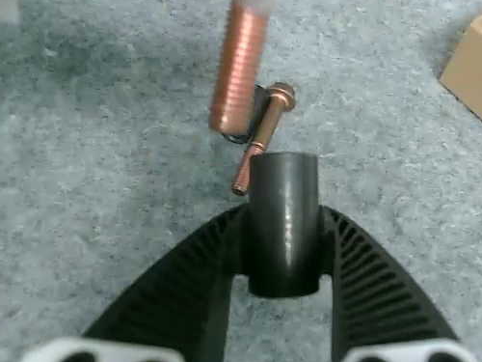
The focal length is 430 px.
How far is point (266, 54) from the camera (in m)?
0.292
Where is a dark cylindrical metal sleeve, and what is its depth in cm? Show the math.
Position in the image: (281, 232)
Endpoints: (282, 153), (282, 296)
Span in pixels = 296 − 153 = 143 px
Actual span ≈ 3.6 cm
Distance = focal length × actual span ÷ span in pixels = 430 × 3.6 ÷ 143 = 10.8 cm
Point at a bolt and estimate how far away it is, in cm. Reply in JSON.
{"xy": [281, 96], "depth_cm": 25.5}
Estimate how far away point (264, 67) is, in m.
0.285
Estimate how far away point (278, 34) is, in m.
0.306
